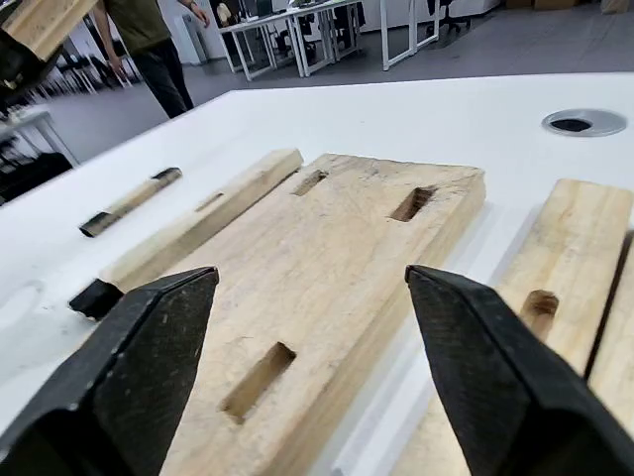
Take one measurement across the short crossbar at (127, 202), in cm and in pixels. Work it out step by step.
Actual span ≈ 13.7 cm
Opposite edges: (84, 233), (178, 168)
Span in the image = √((178 − 84)² + (233 − 168)²) = 114 px
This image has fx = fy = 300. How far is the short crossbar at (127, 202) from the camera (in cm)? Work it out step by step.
Depth = focal length × actual span / span in the image = 300 × 13.7 / 114 = 36.1 cm
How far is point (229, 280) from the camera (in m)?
0.185
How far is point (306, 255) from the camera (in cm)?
18.1
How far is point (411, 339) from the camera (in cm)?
15.5
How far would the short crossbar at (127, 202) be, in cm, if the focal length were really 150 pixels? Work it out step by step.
Depth = focal length × actual span / span in the image = 150 × 13.7 / 114 = 18.0 cm
